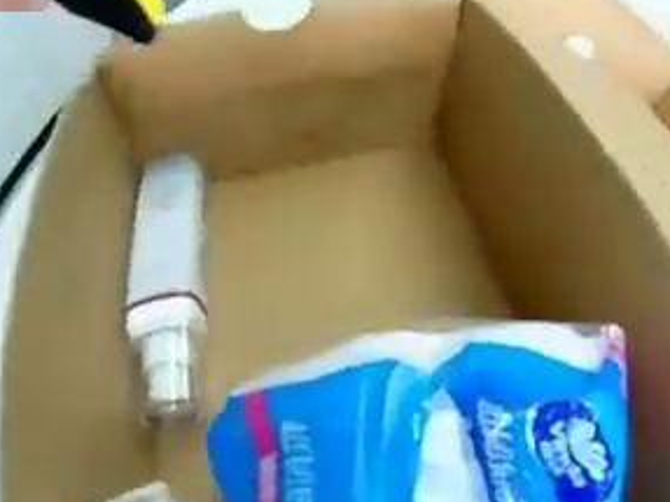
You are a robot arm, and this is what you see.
Give me the depth of the spot at (290, 421).
[1] 6 inches
[2] 3 inches
Answer: [2]
From this vantage point, how far off is the white tube seen at (169, 281)?
[1] 3 inches
[2] 7 inches
Answer: [2]
Tell me the distance from the viewpoint to the spot at (594, 477).
[1] 2 inches
[2] 3 inches
Answer: [2]
Tell me how far it is between the spot at (227, 94) and the white tube seen at (169, 281).
[1] 2 inches
[2] 5 inches
[3] 8 inches
[4] 3 inches
Answer: [4]
For the log: distance between the spot at (465, 89) and the spot at (262, 106)?
[1] 15 inches
[2] 2 inches
[3] 7 inches
[4] 3 inches
Answer: [4]
